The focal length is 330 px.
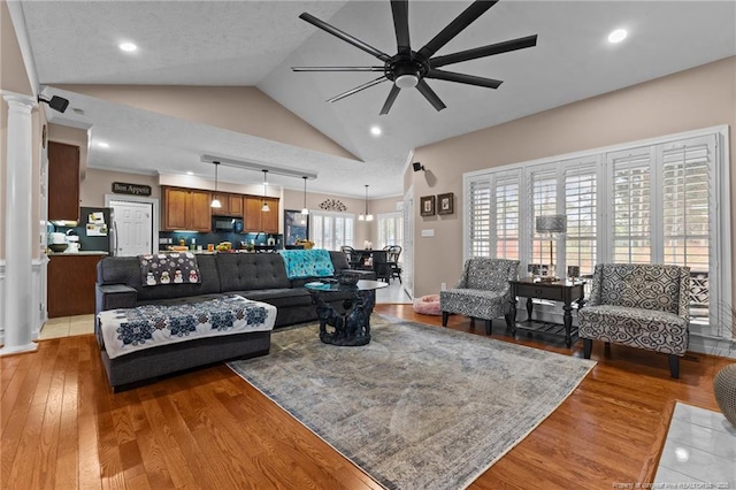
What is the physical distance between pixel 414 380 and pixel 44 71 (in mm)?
4763

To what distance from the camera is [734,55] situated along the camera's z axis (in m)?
3.00

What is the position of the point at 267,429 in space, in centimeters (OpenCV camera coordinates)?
(-58, 106, 192)

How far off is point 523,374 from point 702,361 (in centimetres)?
177

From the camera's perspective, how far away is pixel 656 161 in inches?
133

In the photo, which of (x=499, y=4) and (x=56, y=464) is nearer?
(x=56, y=464)

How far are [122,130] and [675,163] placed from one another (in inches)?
274

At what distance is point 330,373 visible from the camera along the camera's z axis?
2711mm

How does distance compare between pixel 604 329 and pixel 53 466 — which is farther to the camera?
pixel 604 329

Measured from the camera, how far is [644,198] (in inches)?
136

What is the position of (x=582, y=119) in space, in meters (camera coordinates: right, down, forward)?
(2.52, -1.48, 3.92)

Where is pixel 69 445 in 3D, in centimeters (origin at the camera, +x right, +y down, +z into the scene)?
(-156, 105, 175)

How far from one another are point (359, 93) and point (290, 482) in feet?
15.0

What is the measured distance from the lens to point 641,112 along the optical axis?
138 inches

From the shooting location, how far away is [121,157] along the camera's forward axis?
6363 millimetres

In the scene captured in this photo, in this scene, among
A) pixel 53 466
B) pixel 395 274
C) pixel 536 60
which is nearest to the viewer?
pixel 53 466

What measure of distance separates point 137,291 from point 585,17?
501cm

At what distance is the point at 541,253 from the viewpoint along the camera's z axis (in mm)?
4227

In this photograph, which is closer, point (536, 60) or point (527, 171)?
point (536, 60)

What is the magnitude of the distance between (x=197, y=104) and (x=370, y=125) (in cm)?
254

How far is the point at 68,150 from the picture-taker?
4.86 metres

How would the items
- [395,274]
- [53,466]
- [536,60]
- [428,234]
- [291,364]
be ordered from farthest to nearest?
1. [395,274]
2. [428,234]
3. [536,60]
4. [291,364]
5. [53,466]

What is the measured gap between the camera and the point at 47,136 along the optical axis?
4.67 metres
